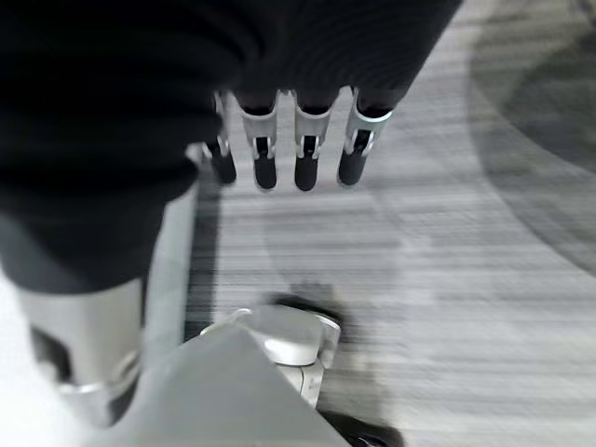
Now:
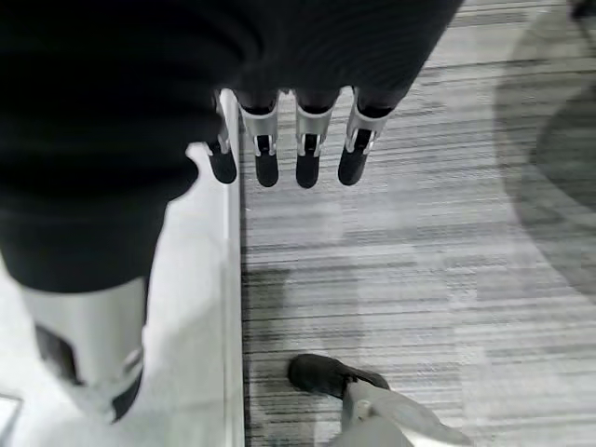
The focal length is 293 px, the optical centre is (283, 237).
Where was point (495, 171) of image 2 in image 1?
[464, 126]
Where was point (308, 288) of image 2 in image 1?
[275, 229]
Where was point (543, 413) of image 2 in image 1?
[489, 358]
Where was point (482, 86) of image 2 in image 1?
[459, 44]
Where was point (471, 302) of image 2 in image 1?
[424, 247]
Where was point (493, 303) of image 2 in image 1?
[446, 248]
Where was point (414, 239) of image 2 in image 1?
[375, 188]
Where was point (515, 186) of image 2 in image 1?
[483, 138]
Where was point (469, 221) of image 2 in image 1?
[431, 171]
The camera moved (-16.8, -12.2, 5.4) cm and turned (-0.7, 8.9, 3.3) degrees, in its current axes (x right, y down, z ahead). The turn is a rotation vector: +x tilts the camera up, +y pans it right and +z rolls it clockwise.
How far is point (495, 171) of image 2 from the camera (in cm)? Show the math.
In image 1: (464, 126)
Lens distortion: small
With the camera's turn undone = (464, 126) rotated by (0.7, -8.9, -3.3) degrees = (401, 122)
Shift in x = 401 - 495 = -94 px
Pixels from centre = 401 - 283 = 118 px
Depth = (focal length × move right - pixels from centre × move ahead) / shift = (293 × (-16.8) - 118 × 5.4) / (-94) = (-4922.4 - 637.2) / (-94) = -5559.6 / (-94) = 59.1 cm
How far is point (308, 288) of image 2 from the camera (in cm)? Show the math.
In image 1: (275, 229)
Lens distortion: small
With the camera's turn undone = (275, 229) rotated by (0.7, -8.9, -3.3) degrees = (228, 227)
Shift in x = 228 - 308 = -80 px
Pixels from centre = 228 - 283 = -55 px
Depth = (focal length × move right - pixels from centre × move ahead) / shift = (293 × (-16.8) - (-55) × 5.4) / (-80) = (-4922.4 - (-297)) / (-80) = -4625.4 / (-80) = 57.8 cm
